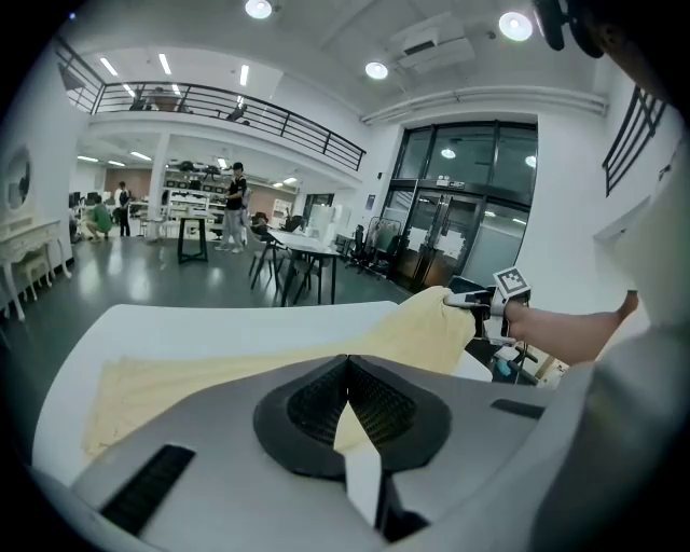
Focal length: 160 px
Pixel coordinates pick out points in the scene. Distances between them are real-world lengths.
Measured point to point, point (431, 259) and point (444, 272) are 0.4 meters apart.
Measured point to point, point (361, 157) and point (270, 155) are 3.0 meters apart.
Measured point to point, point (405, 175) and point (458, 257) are 2.8 meters apart.
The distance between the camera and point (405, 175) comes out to 4.1 meters.
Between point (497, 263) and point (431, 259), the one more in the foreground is point (497, 263).
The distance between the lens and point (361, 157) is 4.8 meters.
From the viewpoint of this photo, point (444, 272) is 3.2 meters away.
